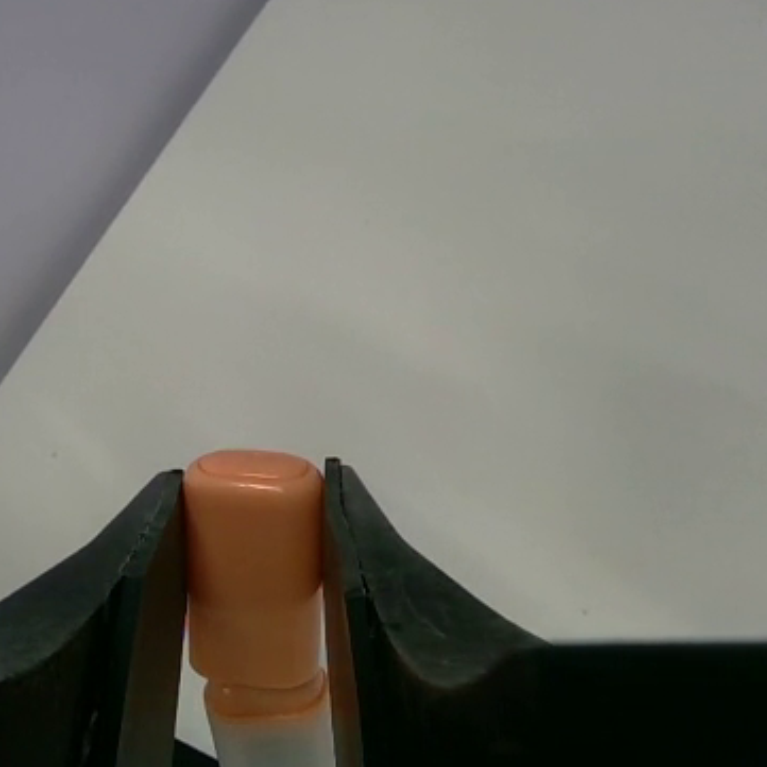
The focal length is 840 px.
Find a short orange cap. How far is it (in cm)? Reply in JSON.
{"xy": [251, 502], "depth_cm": 13.3}
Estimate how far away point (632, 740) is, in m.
0.03
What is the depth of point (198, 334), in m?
0.49
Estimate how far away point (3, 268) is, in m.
0.59
